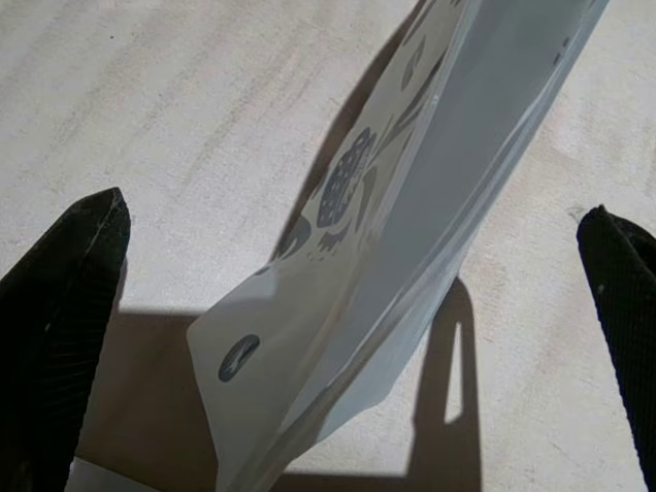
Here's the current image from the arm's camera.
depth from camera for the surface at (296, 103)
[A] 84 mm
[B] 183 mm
[B] 183 mm
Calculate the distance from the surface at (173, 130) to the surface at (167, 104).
7 mm
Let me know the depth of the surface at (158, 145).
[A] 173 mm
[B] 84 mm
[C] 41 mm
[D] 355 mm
[A] 173 mm
